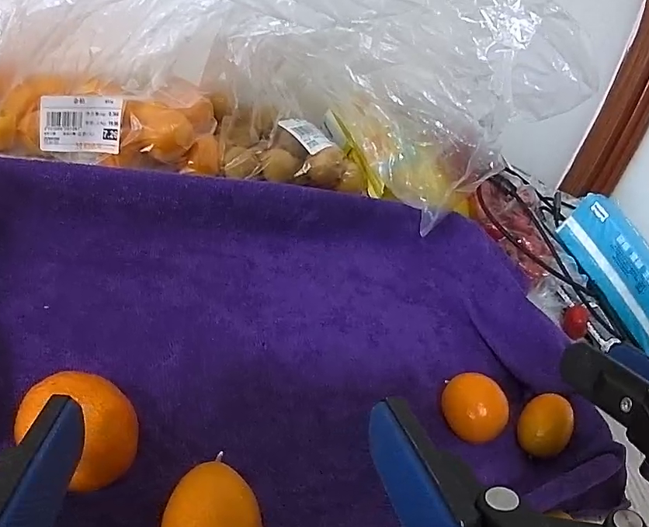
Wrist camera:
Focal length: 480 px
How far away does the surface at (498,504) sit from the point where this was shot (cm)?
approximately 7 cm
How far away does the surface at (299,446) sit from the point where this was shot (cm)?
approximately 19 cm
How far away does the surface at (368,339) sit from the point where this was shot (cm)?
approximately 25 cm
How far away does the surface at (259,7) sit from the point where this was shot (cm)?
approximately 14 cm
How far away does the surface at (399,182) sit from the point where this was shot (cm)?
approximately 31 cm
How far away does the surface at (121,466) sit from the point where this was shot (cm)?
approximately 13 cm
